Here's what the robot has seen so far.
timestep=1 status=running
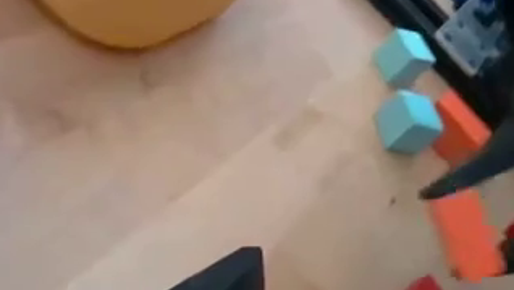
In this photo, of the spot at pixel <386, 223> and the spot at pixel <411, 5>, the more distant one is the spot at pixel <411, 5>.
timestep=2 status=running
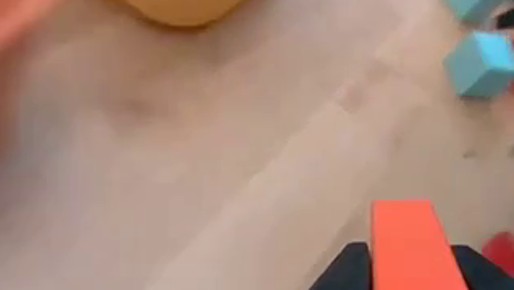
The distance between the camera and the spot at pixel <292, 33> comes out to 11.5in.
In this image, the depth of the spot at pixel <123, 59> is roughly 9.6in.
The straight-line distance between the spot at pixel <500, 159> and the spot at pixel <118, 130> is 8.6in.
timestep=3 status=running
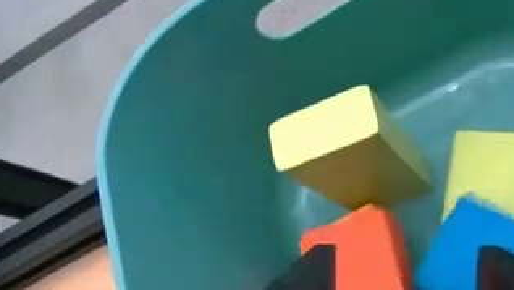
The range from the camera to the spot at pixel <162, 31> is 5.7in.
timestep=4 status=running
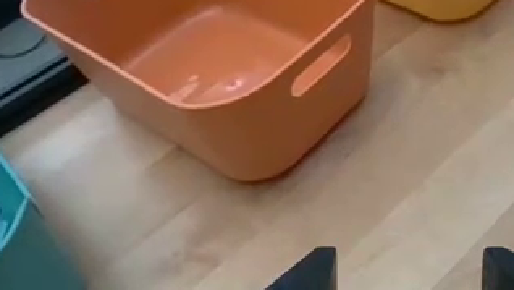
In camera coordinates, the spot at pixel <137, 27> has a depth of 16.6in.
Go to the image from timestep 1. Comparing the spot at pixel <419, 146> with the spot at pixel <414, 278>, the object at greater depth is the spot at pixel <419, 146>.
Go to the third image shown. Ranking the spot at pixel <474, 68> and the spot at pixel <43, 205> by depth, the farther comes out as the spot at pixel <43, 205>.
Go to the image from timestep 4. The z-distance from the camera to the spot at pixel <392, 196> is 11.1in.
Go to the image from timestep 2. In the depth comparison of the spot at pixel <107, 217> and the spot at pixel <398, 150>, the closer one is the spot at pixel <107, 217>.
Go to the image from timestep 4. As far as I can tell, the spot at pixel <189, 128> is 11.0in from the camera.
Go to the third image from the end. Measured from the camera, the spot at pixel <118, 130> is 8.9in away.
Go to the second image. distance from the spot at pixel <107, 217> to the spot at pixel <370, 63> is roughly 6.8in
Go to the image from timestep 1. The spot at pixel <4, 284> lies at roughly 7.0in from the camera.
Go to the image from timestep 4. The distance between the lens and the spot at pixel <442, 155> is 11.4in.
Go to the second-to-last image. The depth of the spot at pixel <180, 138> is 6.3in.
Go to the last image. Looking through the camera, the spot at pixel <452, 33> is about 14.1in away.
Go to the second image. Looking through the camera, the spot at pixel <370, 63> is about 12.0in away.
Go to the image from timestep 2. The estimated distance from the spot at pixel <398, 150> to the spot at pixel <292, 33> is 3.4in.
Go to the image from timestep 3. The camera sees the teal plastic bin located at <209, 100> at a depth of 6.4in.
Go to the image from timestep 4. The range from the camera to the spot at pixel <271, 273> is 10.7in.
